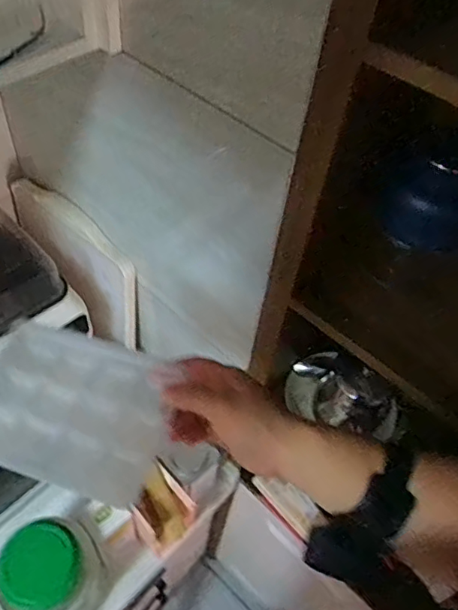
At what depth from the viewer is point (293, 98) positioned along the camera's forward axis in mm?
457

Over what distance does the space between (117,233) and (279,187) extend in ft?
1.319

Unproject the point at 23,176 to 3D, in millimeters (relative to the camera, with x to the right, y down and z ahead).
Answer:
(-390, -245, 987)

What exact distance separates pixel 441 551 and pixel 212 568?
151.4cm

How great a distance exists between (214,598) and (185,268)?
4.491 ft

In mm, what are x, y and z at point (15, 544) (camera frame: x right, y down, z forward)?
(-324, 361, 808)

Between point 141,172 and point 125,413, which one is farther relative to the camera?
point 141,172

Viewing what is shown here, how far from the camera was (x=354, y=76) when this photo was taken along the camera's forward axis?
40.7cm

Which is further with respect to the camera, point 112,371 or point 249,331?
point 249,331

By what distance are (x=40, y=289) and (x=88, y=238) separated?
126 millimetres

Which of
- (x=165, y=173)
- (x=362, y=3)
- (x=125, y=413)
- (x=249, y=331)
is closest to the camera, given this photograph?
(x=362, y=3)

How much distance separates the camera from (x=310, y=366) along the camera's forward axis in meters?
0.898

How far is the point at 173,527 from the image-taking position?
94.3cm

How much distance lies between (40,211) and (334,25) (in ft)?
2.308

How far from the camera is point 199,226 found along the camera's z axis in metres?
0.692

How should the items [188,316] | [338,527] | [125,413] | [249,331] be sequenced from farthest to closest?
1. [188,316]
2. [249,331]
3. [125,413]
4. [338,527]

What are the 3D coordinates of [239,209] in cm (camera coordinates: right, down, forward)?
(1.1, -11.1, 60.8)

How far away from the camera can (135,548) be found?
103.6cm

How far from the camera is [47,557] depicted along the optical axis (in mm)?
827

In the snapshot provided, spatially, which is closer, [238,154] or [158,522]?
[238,154]

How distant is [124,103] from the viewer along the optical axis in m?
0.637

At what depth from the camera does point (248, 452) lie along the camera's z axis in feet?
1.417

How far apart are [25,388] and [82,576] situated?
0.549 meters
